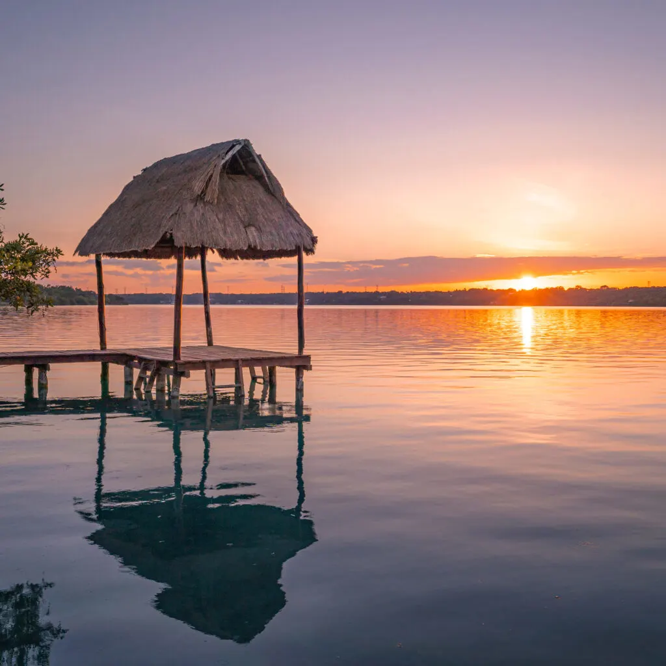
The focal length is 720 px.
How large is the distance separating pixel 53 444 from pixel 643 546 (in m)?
9.57

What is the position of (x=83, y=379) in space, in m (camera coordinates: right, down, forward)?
(-8.19, 1.53, 23.50)

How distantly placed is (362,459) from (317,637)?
616 cm

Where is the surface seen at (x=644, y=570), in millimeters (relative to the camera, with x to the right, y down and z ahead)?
(2862, 2180, 6586)

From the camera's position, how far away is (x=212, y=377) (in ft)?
56.4

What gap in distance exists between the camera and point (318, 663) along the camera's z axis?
4.92 m

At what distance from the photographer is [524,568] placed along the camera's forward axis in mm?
6598

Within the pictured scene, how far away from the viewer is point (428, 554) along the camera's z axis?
6980mm

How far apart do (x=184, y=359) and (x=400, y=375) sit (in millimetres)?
9468

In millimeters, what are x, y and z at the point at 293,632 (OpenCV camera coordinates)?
(-298, 2235, 5344)

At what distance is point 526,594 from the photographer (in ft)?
19.7

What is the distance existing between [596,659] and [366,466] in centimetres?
607

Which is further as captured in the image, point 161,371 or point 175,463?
point 161,371

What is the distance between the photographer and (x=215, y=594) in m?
5.93

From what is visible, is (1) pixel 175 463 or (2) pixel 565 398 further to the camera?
(2) pixel 565 398

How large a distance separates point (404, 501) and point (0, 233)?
9882mm

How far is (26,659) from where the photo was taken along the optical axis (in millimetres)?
4930

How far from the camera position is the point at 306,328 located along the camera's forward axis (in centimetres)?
5934

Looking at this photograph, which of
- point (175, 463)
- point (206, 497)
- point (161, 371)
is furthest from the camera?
point (161, 371)

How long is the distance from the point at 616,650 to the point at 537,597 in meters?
0.90

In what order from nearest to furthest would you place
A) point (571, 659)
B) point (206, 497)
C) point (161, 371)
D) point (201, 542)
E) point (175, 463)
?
point (571, 659), point (201, 542), point (206, 497), point (175, 463), point (161, 371)

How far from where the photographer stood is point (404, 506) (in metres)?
8.63

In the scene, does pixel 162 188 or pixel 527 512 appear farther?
pixel 162 188
